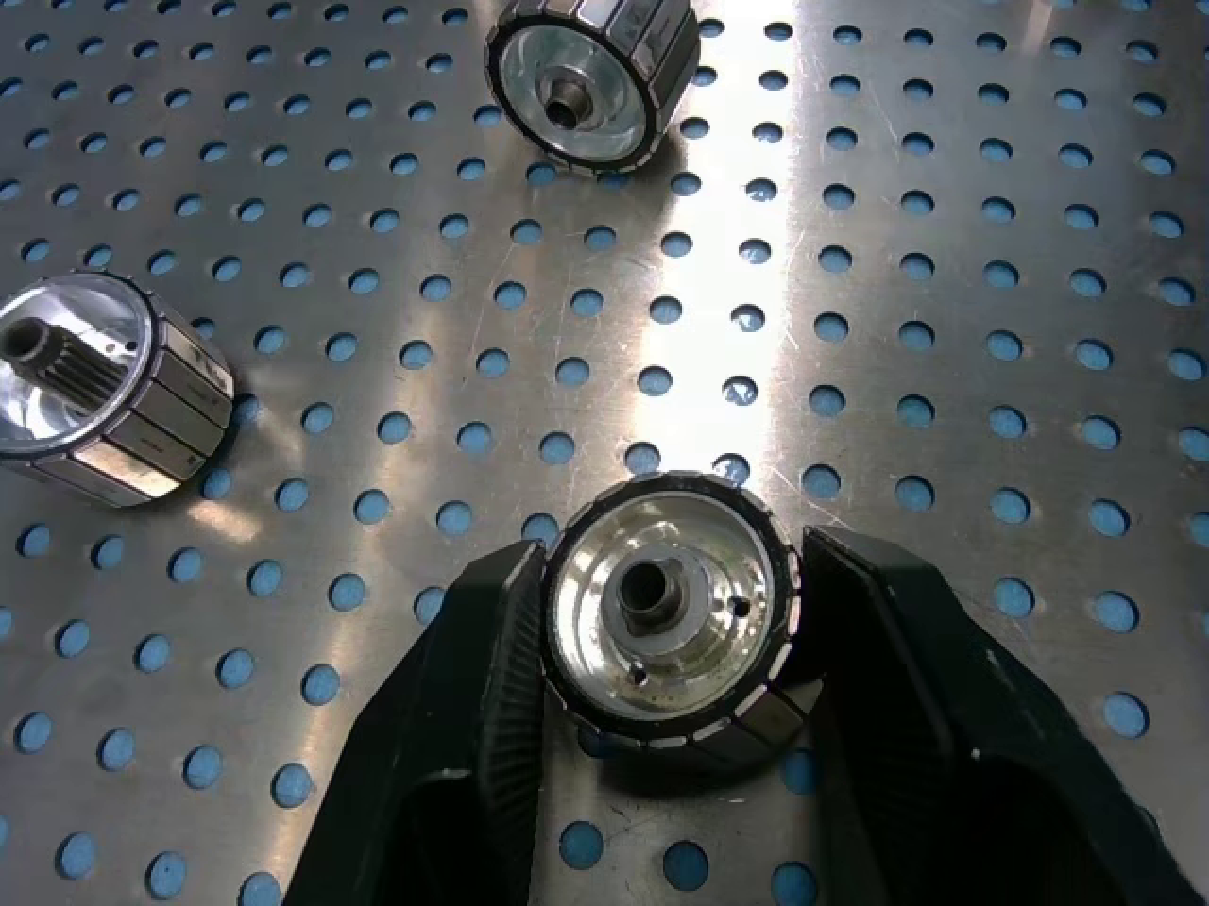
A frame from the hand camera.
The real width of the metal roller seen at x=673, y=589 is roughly 3.4 centimetres.
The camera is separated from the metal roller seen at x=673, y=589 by 9.2 centimetres.
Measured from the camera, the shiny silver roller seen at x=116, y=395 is 12.0 centimetres away.
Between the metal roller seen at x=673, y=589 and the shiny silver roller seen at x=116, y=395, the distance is 9.6 centimetres.
